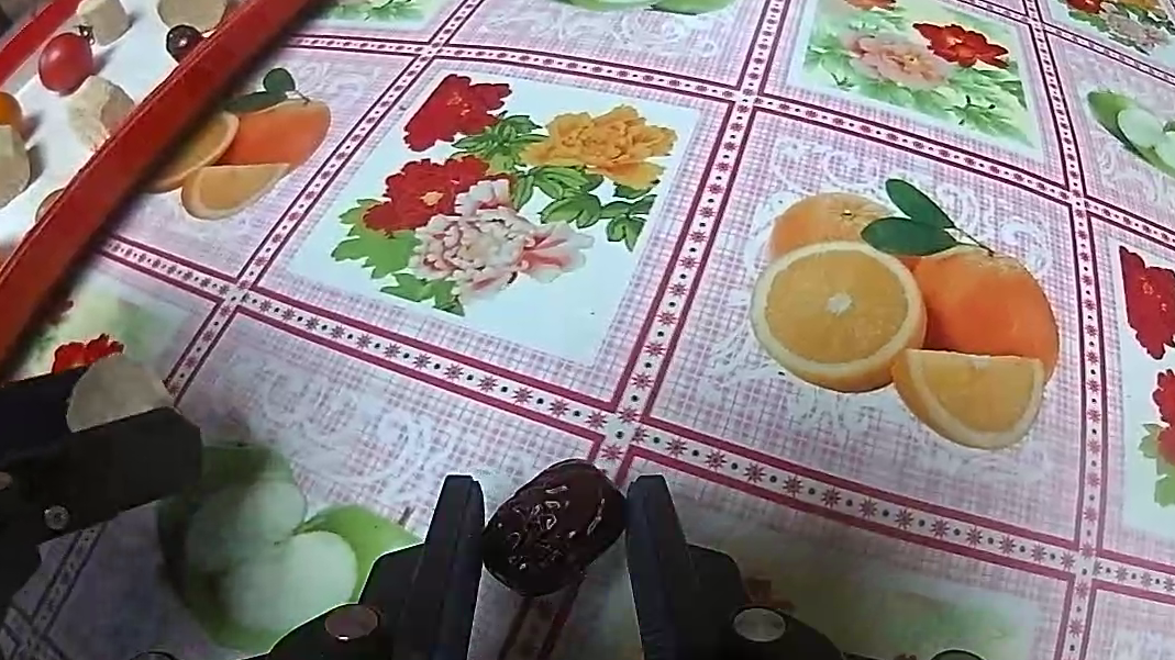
real length of the dark date at column 549, row 533? Round it.
3 centimeters

